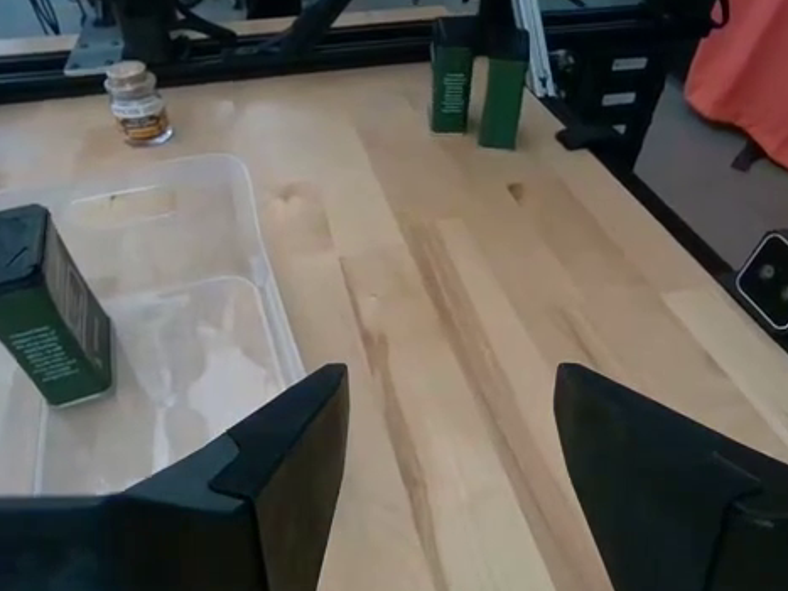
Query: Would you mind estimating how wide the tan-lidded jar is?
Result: 0.040 m.
